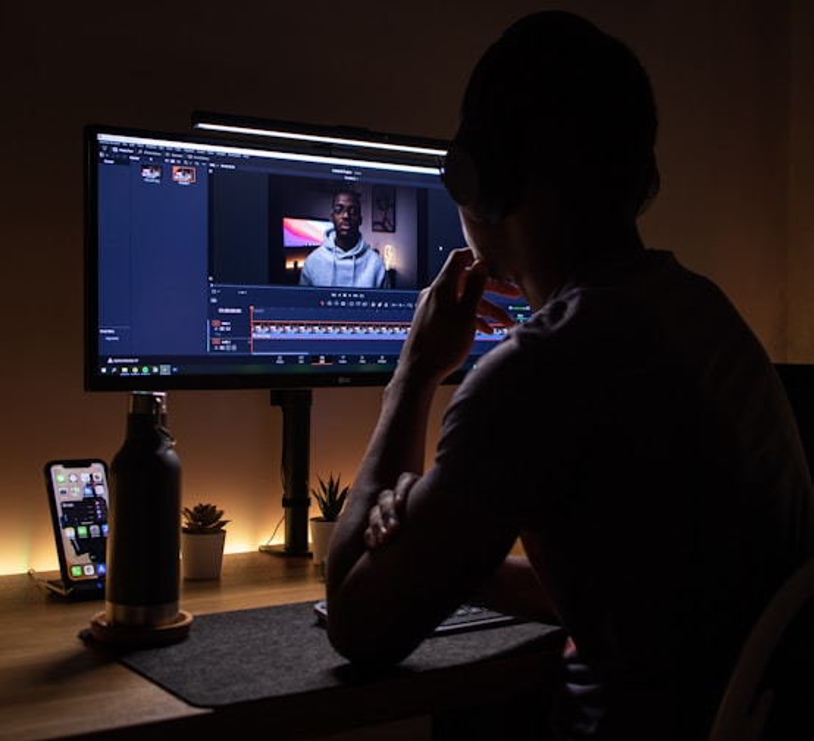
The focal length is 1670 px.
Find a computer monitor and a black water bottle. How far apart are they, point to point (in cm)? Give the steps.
Computer monitor: at (249, 262), depth ≈ 208.9 cm
Black water bottle: at (143, 521), depth ≈ 170.0 cm
Offset across the image ≈ 29.8 cm
Depth offset = 208.9 - 170.0 = 38.9 cm
Straight-line distance = √(offset across the image² + depth offset²) = √(29.8² + 38.9²) = 49.0 cm
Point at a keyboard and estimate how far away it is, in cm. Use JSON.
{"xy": [453, 621], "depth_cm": 177.3}
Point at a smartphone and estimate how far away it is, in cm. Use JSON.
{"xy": [78, 525], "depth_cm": 194.9}
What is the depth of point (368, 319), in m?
2.182
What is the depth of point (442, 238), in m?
2.249
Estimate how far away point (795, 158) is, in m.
2.782
